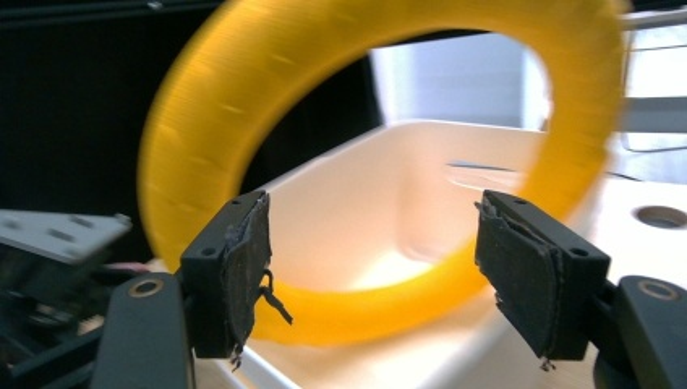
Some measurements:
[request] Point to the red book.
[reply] This image doesn't seem to have a red book in it.
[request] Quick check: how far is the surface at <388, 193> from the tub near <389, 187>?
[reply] 0.7 cm
